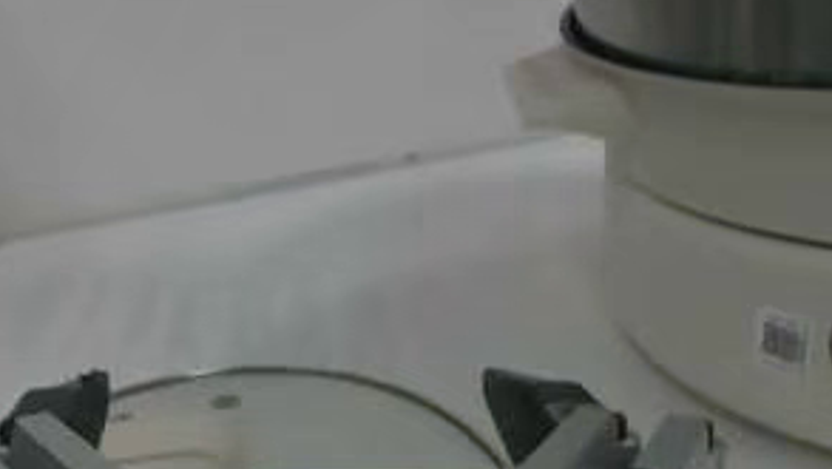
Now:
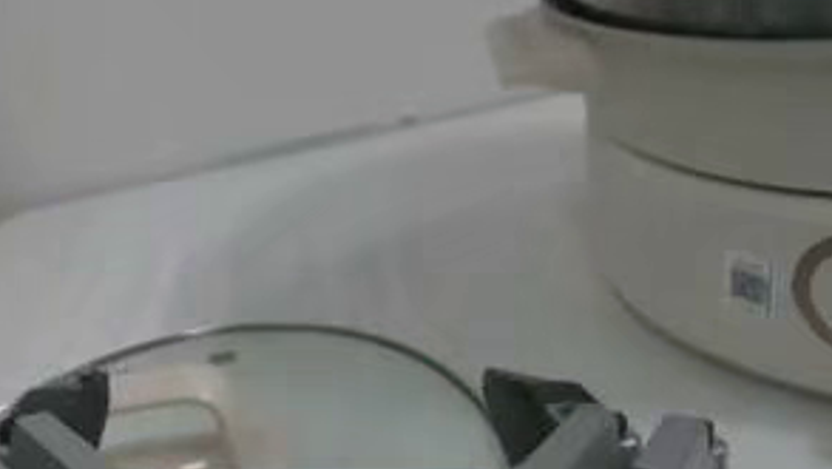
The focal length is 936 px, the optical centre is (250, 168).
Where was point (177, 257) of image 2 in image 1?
[175, 292]
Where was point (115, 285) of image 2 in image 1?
[110, 320]
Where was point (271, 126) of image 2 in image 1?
[271, 159]
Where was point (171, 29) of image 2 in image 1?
[173, 59]
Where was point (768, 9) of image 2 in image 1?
[810, 58]
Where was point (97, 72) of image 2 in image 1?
[96, 100]
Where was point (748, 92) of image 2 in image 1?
[785, 142]
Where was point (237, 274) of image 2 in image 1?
[237, 312]
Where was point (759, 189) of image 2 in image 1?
[794, 242]
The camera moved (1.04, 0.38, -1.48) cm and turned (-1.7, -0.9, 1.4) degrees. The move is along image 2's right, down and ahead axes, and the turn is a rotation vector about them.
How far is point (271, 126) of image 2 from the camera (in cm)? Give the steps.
In image 1: (271, 159)
Lens distortion: small
Without the rotation = (271, 159) rotated by (1.7, 0.9, -1.4) degrees = (285, 131)
Parallax in x = 285 - 271 = 14 px
Pixels from centre = 285 - 250 = 35 px
Depth = (focal length · move right - pixels from centre · move ahead) / parallax = (936 · 1.04 - 35 · (-1.48)) / 14 = (973.44 - (-51.8)) / 14 = 1025.24 / 14 = 73.2 cm
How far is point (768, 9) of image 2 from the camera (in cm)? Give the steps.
In image 1: (810, 58)
Lens distortion: small
Without the rotation = (810, 58) rotated by (1.7, 0.9, -1.4) degrees = (829, 14)
Parallax in x = 829 - 768 = 61 px
Pixels from centre = 829 - 250 = 579 px
Depth = (focal length · move right - pixels from centre · move ahead) / parallax = (936 · 1.04 - 579 · (-1.48)) / 61 = (973.44 - (-856.92)) / 61 = 1830.36 / 61 = 30.0 cm
